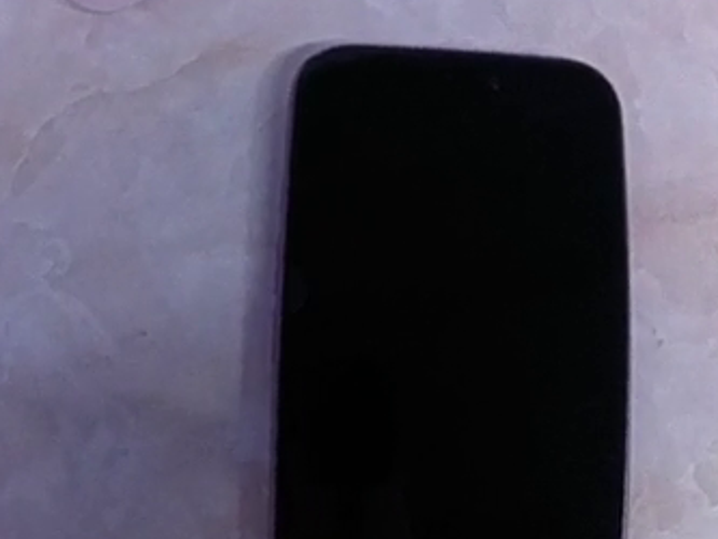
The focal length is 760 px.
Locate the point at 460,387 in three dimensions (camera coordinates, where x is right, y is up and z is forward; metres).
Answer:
(0.020, -0.023, 0.148)

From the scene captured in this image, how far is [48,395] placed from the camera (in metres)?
0.151

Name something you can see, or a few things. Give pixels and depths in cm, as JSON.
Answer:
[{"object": "black phone", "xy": [453, 395], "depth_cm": 14.7}]

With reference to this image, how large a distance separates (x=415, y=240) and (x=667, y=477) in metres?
0.075

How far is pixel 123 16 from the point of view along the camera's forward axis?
16.9cm

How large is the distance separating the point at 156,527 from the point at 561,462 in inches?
3.28

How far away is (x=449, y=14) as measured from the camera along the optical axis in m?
0.171

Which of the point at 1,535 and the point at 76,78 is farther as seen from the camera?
the point at 76,78

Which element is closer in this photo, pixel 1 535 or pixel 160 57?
pixel 1 535

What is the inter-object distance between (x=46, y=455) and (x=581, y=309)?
0.380ft

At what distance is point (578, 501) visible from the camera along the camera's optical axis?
0.470 feet

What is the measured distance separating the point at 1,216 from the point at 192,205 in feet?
0.148

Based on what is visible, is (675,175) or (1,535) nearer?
(1,535)

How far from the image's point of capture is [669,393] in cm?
15.5

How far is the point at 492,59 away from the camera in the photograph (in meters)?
0.159

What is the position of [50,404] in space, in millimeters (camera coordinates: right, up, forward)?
(-65, -28, 151)

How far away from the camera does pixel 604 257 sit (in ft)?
0.502

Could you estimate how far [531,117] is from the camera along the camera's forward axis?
6.21 inches
